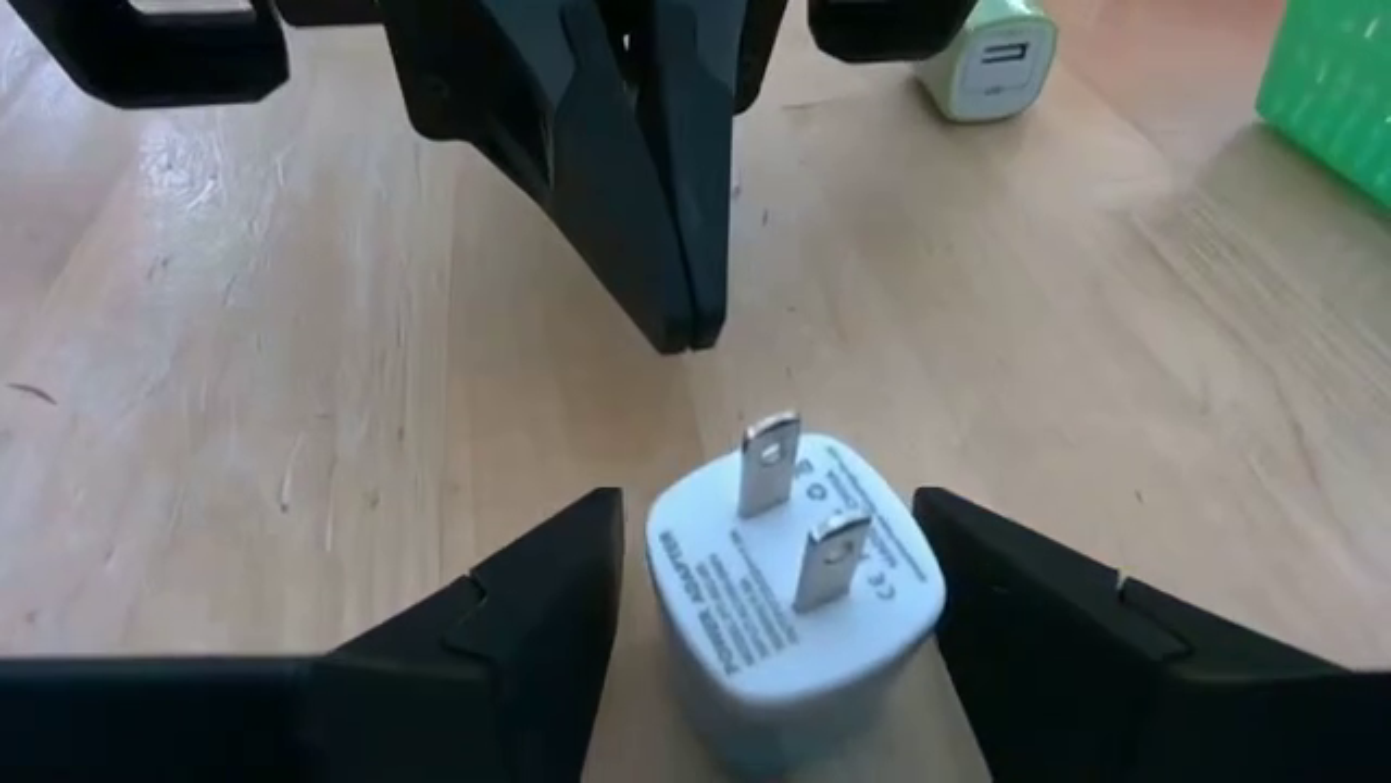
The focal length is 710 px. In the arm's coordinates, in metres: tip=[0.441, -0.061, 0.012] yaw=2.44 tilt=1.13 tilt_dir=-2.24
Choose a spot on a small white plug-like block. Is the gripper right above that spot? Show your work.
Small white plug-like block: pixel (790, 553)
Going straight down, the gripper lands at: (765, 552)
Gap right in the picture: about 0.001 m
Gap up in the picture: about -0.020 m
Picture right, in the arm's axes = (cos(yaw), sin(yaw)) = (cos(2.44), sin(2.44)) = (-0.764, 0.645)
Picture up, in the arm's axes = (-sin(yaw), cos(yaw)) = (-0.645, -0.764)
Move = gap right * picture right + gap up * picture up = 0.001 * (-0.764, 0.645) + (-0.020) * (-0.645, -0.764) = (0.012, 0.016) m
Goal = tip + move = (0.441, -0.061) + (0.012, 0.016) = (0.453, -0.045) m
Distance to move = sqrt(0.012^2 + 0.016^2) = 0.02000 m
Lined up (within 0.02 m)? 0.02000 >= 0.02, so no
